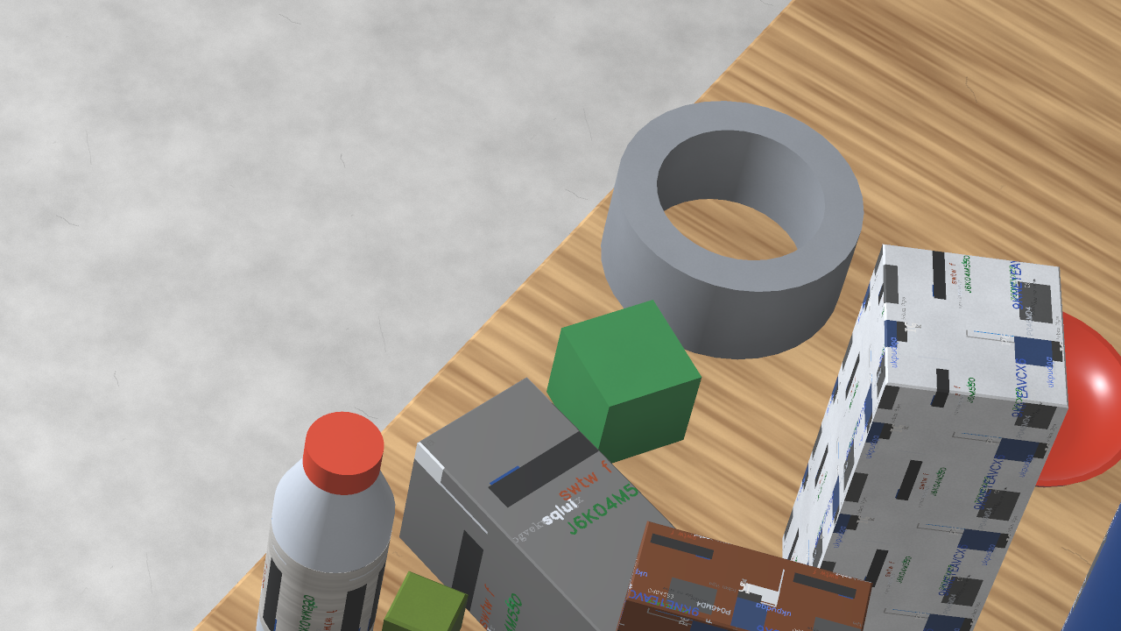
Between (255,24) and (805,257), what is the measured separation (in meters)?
1.283

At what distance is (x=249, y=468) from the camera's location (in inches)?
97.07

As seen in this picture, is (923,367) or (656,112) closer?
(923,367)

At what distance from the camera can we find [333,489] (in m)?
1.314

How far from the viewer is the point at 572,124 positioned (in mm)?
2718

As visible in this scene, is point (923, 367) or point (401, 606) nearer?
point (923, 367)

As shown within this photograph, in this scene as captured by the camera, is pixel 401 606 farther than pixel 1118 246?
No

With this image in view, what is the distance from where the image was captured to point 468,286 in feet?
8.531

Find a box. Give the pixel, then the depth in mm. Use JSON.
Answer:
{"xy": [934, 434], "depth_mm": 1306}

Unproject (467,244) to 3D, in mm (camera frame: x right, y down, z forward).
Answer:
(-71, -54, 2625)

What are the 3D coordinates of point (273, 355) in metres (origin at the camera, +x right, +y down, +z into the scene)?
(-0.210, 0.029, 2.532)

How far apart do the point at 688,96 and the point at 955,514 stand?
1433 mm

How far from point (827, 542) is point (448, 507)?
0.156m

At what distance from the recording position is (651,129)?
61.13 inches

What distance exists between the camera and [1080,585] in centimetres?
148.8

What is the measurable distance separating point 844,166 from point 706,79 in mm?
1220

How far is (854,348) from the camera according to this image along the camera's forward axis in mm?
1361

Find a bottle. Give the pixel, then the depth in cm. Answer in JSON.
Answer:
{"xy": [329, 532], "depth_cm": 132.7}

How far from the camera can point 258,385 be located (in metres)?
2.513
